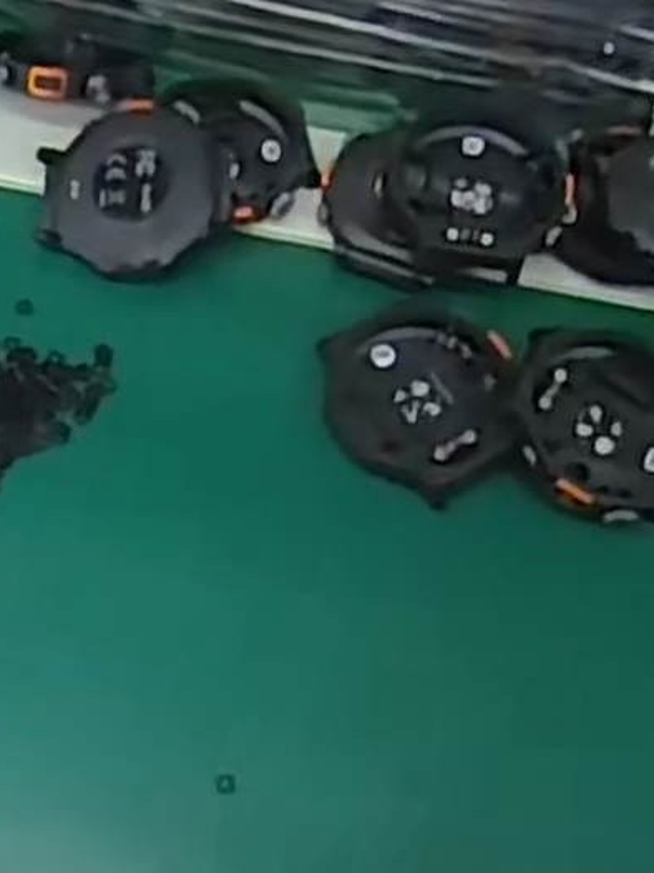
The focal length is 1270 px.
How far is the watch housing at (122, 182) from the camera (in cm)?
35.0
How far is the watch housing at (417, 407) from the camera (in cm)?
32.8
